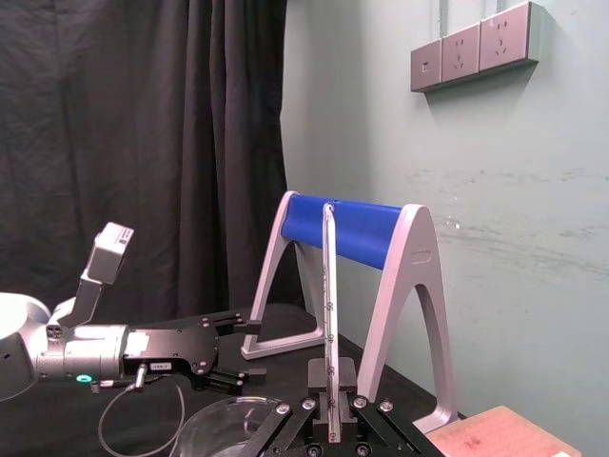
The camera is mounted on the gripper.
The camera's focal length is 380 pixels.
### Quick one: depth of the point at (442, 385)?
Around 43.5 cm

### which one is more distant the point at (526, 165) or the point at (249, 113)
The point at (249, 113)

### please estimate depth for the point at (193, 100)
Around 105.8 cm

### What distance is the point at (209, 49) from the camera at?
Around 104.6 cm

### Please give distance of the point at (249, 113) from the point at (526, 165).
Around 68.4 cm

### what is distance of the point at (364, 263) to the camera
Around 41.8 cm

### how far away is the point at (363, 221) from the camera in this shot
Around 43.2 cm

